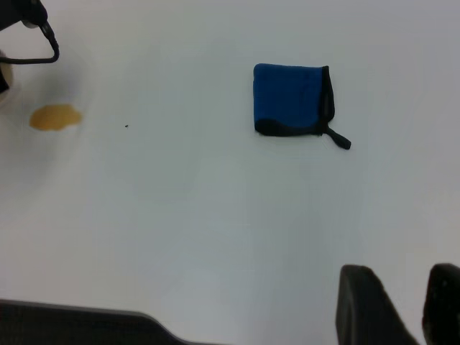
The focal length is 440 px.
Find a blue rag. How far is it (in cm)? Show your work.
Pixel: (292, 96)
Edges: (254, 104), (334, 107)
Size in the image = √((334 − 254)² + (107 − 104)²) = 80 px
Physical size ≈ 11.0 cm
Depth = focal length × physical size / size in the image = 440 × 11.0 / 80 = 60.5 cm
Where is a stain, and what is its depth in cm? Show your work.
Pixel: (56, 116)
Edges: (31, 117), (81, 117)
Size in the image = 81 − 31 = 50 px
Physical size ≈ 6.7 cm
Depth = focal length × physical size / size in the image = 440 × 6.7 / 50 = 59.0 cm
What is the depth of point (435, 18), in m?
0.71
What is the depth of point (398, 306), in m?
0.47
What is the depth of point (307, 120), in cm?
58.3
